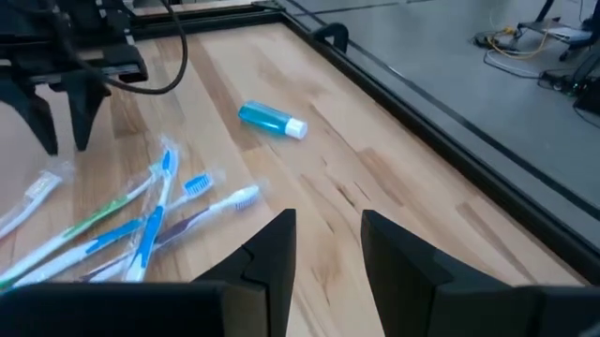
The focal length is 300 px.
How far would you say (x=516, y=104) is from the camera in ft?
7.078

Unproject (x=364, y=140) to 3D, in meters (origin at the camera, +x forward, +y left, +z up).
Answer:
(0.396, -0.083, 0.038)

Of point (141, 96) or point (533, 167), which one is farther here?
point (533, 167)

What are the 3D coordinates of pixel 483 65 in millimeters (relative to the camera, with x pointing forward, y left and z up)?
(2584, -1565, 900)

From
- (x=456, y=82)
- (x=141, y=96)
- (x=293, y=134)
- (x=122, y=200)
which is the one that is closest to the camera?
(x=122, y=200)

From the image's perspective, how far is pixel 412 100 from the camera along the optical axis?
2.099m

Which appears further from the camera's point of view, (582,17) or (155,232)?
(582,17)

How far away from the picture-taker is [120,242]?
27.1 centimetres

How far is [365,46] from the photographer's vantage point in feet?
8.929

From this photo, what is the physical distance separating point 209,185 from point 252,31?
443mm

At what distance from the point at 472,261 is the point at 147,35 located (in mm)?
638

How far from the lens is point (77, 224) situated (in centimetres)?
27.5

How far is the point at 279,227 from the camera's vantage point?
3.48 inches

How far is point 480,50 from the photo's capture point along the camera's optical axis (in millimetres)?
2802

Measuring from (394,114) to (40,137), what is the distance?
42.2 cm

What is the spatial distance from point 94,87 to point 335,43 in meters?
0.425

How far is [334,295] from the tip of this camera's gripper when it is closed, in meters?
0.167

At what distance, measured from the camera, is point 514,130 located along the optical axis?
1920 mm

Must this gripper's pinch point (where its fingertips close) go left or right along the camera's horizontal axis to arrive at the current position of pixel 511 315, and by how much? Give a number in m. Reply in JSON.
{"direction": "right", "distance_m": 0.017}

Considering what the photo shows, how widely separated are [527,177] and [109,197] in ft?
6.342

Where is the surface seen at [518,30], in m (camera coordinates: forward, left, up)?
(3.010, -2.181, 1.395)

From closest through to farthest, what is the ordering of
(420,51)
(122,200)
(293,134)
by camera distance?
(122,200)
(293,134)
(420,51)

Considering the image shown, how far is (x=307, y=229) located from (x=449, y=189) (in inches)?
6.77

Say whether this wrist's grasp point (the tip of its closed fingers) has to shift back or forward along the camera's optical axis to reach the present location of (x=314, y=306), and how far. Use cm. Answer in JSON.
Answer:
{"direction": "forward", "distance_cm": 13.5}

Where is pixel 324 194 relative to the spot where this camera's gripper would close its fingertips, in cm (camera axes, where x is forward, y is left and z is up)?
(21.9, -1.6, -0.7)

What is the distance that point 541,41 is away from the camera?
2.870m
